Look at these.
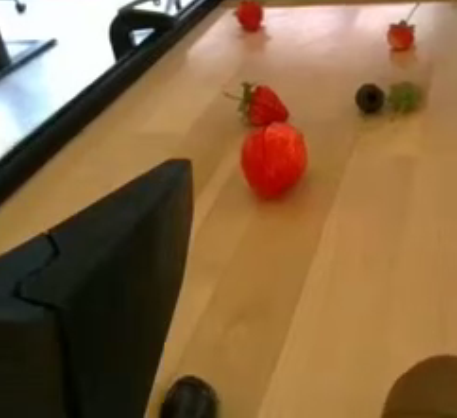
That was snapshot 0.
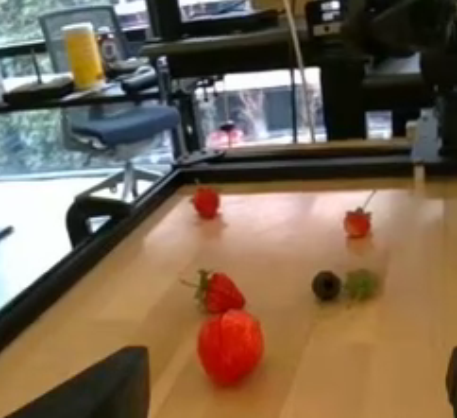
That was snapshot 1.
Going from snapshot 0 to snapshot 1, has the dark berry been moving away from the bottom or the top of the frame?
The top.

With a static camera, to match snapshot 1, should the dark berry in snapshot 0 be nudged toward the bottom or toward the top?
Toward the bottom.

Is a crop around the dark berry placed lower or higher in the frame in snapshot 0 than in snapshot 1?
Higher.

